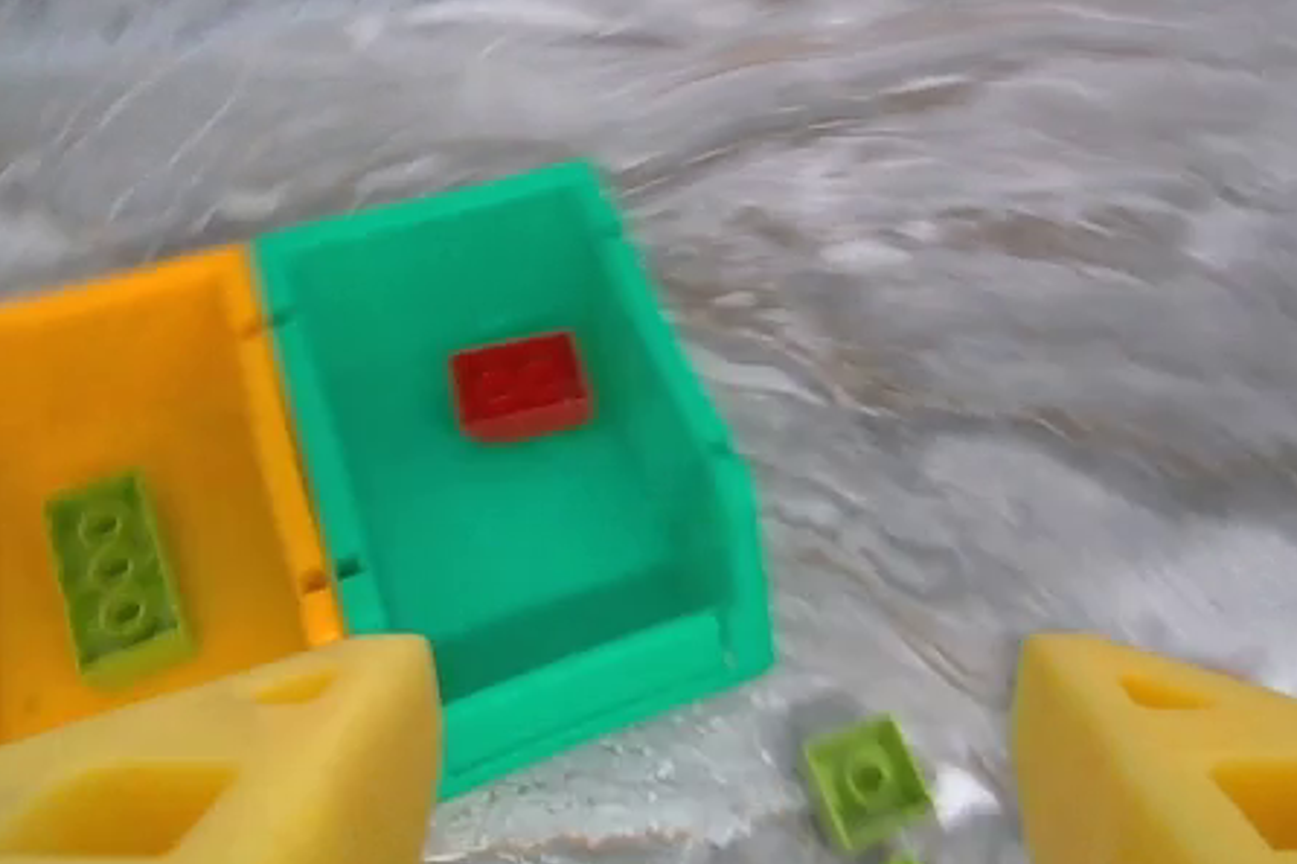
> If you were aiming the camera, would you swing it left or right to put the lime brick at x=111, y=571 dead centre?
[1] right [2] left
[2]
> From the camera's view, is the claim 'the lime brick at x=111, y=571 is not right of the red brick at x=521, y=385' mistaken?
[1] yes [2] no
[2]
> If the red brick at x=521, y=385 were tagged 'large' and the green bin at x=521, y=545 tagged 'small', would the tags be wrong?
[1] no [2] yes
[2]
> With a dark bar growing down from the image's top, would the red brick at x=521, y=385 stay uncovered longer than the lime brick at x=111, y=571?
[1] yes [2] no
[2]
